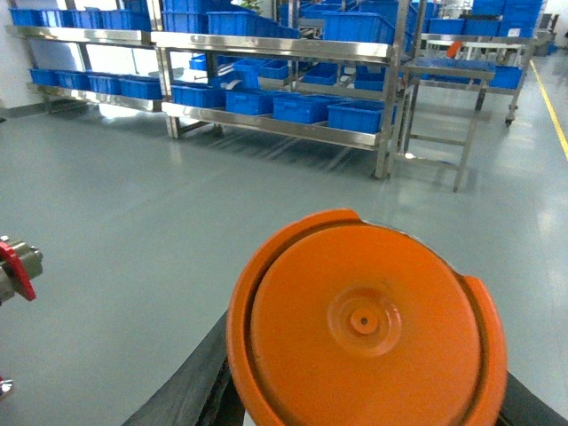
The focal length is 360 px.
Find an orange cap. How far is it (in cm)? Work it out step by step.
Pixel: (356, 328)
Endpoints: (228, 318), (498, 318)
Apparent size = 498 - 228 = 270 px
True size ≈ 5.1 cm
Depth = focal length × true size / apparent size = 360 × 5.1 / 270 = 6.8 cm
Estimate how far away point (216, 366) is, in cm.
6.9
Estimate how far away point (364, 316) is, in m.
0.066
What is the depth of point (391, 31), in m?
2.284
